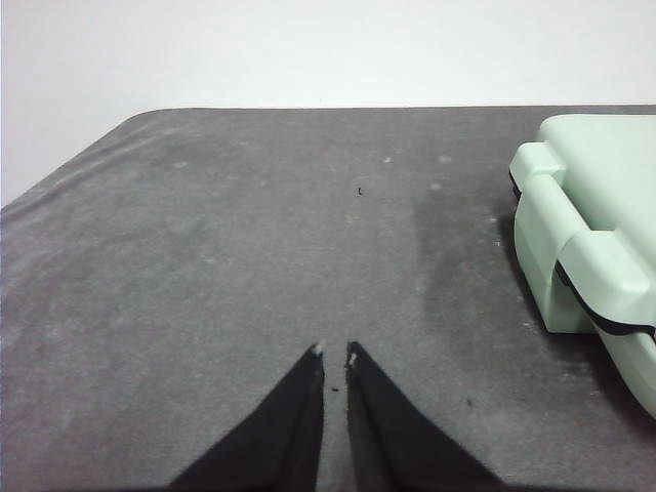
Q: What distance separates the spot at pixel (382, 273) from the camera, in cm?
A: 34.9
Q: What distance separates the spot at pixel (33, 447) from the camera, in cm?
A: 23.6
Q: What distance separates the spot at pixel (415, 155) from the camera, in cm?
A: 53.6
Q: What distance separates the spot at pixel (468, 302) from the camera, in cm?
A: 31.7
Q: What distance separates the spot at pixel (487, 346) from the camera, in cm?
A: 28.3
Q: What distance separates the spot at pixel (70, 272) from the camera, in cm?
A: 36.3
